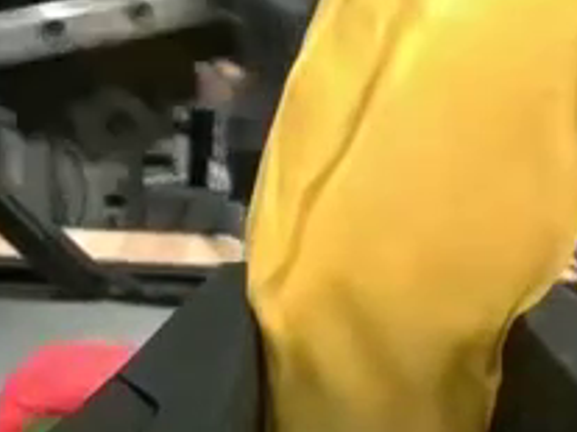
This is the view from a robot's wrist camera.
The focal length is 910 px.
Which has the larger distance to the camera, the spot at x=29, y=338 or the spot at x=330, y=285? The spot at x=29, y=338, it's more distant.
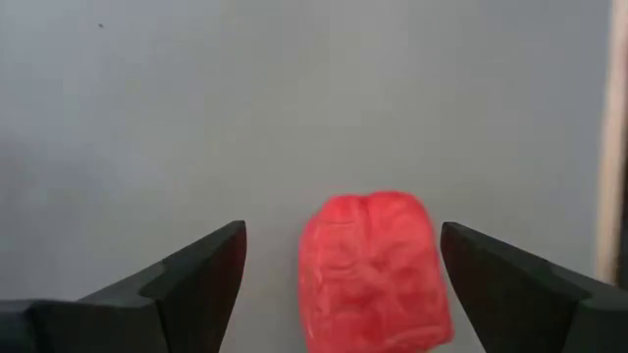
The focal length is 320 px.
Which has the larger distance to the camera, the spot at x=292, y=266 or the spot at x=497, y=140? The spot at x=497, y=140, it's more distant.
